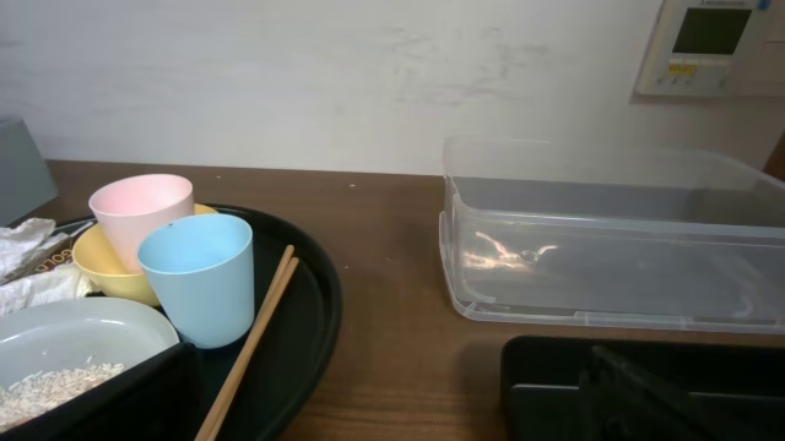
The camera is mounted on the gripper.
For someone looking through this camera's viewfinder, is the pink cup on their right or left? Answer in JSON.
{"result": "left"}
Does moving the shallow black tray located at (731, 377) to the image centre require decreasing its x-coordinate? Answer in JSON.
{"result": "yes"}
